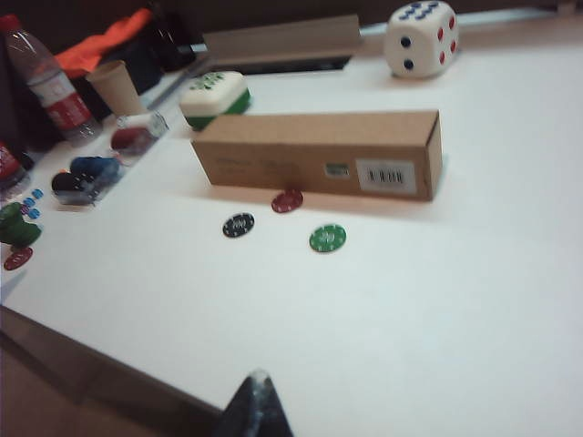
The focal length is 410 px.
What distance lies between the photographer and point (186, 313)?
1.321ft

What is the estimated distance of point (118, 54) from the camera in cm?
84.3

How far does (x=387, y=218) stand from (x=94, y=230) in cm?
38.8

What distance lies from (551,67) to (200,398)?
570 mm

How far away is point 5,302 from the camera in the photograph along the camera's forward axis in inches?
19.45

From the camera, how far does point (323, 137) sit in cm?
44.4

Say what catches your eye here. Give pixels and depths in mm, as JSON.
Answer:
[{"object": "green chip", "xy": [327, 238], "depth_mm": 424}, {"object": "long brown rectangular box", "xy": [319, 159], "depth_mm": 449}, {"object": "dark red chip", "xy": [289, 201], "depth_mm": 486}, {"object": "black chip", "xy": [239, 225], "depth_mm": 480}]

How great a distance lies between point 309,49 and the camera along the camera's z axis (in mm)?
808

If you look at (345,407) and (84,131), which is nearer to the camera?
(345,407)

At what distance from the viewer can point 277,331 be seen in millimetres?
359

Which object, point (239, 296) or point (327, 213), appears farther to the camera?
point (327, 213)

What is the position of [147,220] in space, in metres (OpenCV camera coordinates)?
(-0.194, 0.005, 0.539)

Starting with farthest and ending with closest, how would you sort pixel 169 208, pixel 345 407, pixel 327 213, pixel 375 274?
pixel 169 208 > pixel 327 213 > pixel 375 274 > pixel 345 407

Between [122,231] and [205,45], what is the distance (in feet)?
2.003

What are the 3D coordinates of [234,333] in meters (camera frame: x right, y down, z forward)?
(-0.055, 0.104, 0.369)

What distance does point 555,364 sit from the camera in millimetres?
280

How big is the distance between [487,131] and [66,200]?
0.588m

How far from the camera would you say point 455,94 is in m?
0.559
